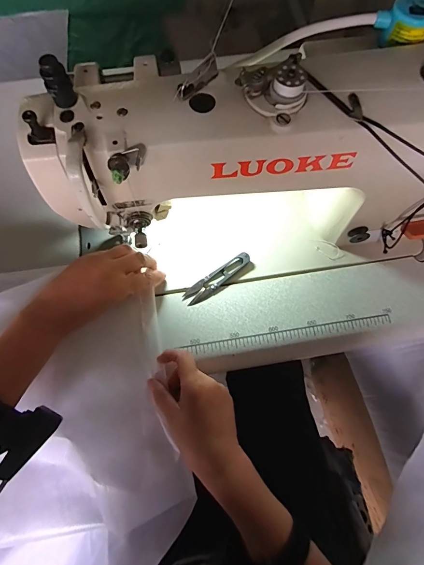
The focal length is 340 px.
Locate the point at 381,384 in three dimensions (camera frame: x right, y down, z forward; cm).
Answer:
(32.9, 19.7, 66.3)

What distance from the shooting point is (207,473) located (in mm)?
345

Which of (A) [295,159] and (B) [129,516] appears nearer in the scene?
(A) [295,159]

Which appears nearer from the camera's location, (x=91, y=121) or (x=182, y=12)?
(x=91, y=121)

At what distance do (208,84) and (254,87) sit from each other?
42 mm

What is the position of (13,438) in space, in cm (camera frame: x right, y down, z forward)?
(-19.9, 15.6, 34.2)

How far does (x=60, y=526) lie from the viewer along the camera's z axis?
40.7cm

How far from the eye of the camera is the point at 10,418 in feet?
1.126

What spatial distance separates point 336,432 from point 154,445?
0.860 metres

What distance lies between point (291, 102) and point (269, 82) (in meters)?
0.024

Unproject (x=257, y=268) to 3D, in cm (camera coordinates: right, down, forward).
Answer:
(6.3, -1.9, 46.9)

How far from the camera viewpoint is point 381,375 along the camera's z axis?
65.3 cm

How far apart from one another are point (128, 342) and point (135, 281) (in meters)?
0.082

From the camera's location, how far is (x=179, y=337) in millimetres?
437

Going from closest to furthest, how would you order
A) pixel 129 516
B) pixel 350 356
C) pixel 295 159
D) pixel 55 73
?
pixel 55 73, pixel 295 159, pixel 129 516, pixel 350 356

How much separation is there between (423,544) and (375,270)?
434 mm

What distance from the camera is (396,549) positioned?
0.512m

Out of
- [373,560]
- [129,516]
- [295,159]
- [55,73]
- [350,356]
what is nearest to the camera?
[55,73]

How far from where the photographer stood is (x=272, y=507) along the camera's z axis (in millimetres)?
336

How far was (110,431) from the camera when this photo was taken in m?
0.398

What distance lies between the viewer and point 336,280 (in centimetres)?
46.3

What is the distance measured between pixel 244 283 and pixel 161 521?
31.9 centimetres

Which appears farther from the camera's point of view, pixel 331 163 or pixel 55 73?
pixel 331 163
